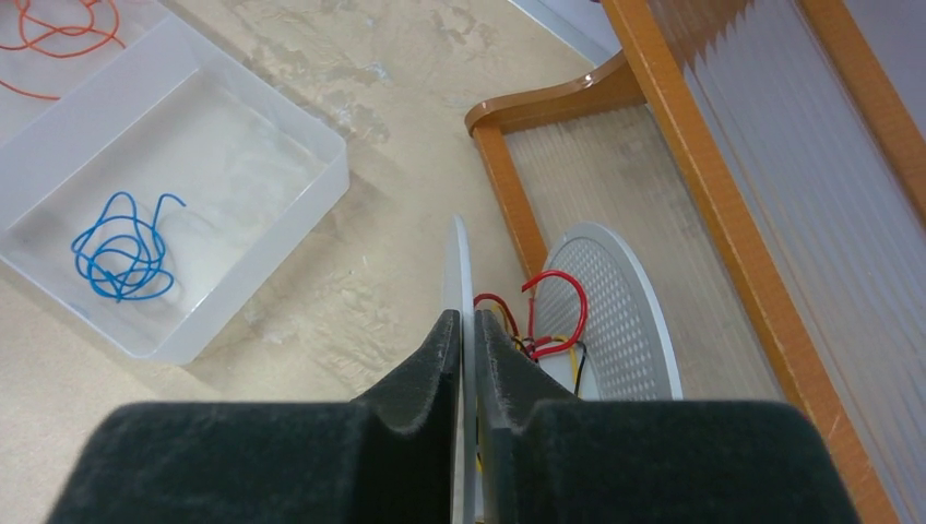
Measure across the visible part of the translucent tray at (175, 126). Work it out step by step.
Physical size ≈ 19.0 cm
Edge pixels: (54, 298), (256, 77)
Size in pixels = sqrt((256 - 54)^2 + (298 - 77)^2) = 299 px
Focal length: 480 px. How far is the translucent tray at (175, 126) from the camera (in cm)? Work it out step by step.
Distance from the camera = focal length * physical size / size in pixels = 480 * 19.0 / 299 = 30.5 cm
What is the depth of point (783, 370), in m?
0.202
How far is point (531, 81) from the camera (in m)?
0.409
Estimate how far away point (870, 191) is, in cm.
26.1
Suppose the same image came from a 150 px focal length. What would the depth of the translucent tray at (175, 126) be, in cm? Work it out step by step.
Distance from the camera = focal length * physical size / size in pixels = 150 * 19.0 / 299 = 9.5 cm
